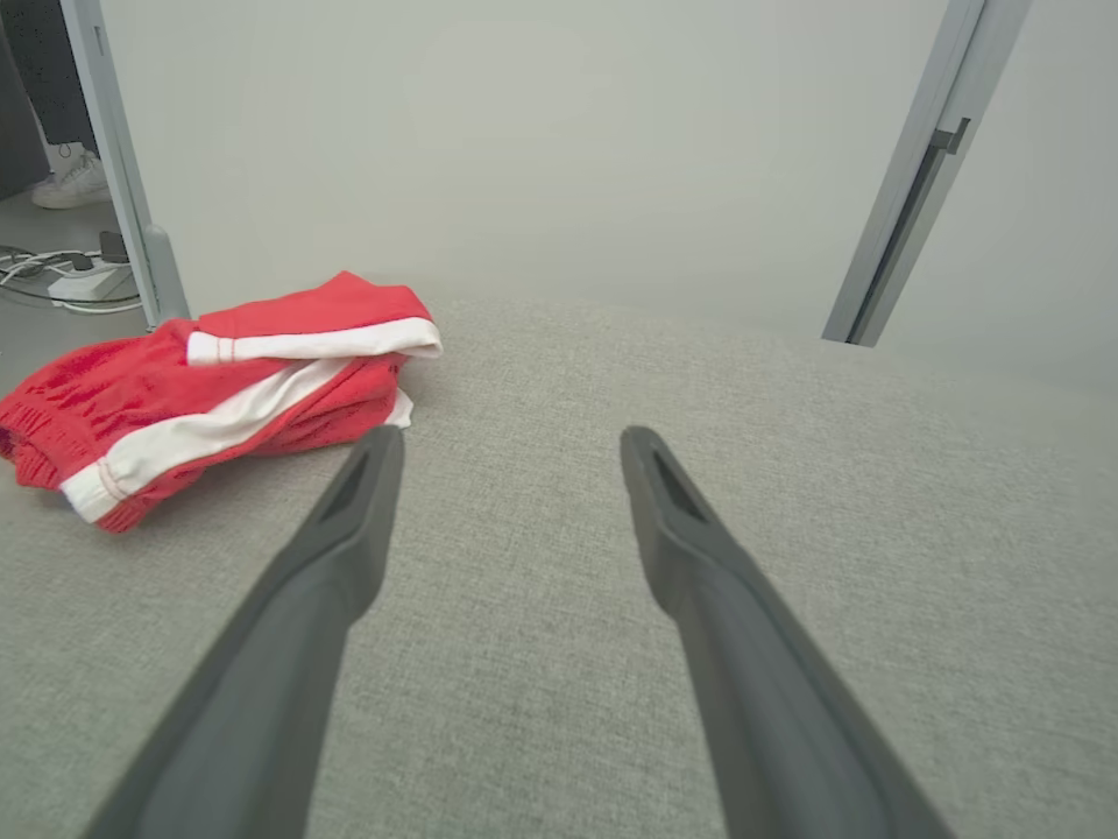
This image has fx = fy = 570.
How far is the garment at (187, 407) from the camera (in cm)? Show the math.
Actual span ≈ 18.6 cm
Endpoints: (15, 472), (431, 317)
Span in the image = sqrt((431 - 15)^2 + (472 - 317)^2) = 444 px
Depth = focal length * actual span / span in the image = 570 * 18.6 / 444 = 23.9 cm
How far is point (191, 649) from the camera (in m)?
0.190
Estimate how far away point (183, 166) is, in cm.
78.9
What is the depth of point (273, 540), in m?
0.227
